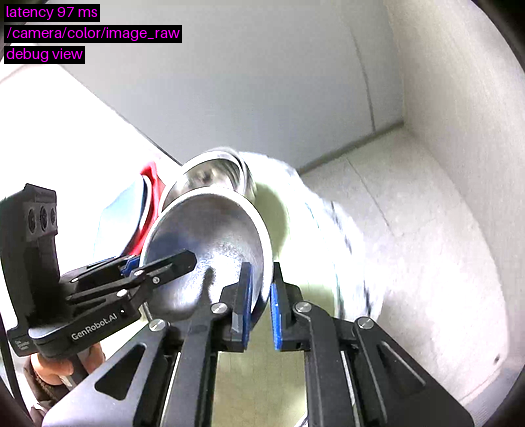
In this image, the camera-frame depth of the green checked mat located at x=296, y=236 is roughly 22 cm.
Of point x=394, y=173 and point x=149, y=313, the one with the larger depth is point x=394, y=173.
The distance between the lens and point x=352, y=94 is 92 cm.
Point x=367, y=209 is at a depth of 104 cm.
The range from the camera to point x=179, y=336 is 7 cm.
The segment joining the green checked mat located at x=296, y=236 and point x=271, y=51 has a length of 89 cm.
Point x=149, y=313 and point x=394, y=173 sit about 131 cm from each other.
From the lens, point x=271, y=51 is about 68 cm away.
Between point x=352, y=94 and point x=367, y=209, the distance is 68 cm.
